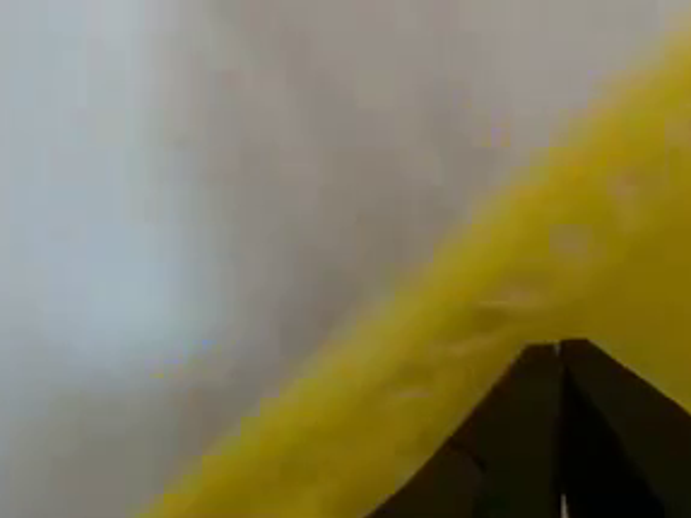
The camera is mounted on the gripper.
[INFO] pixel 424,324 camera distance: 0.115 m
[INFO] pixel 71,427 z-depth: 0.117 m
[INFO] sensor-to-pixel 114,138 distance: 0.118 m
[INFO] camera-to-pixel 297,78 distance: 0.117 m
[INFO] distance from camera to pixel 268,309: 0.116 m
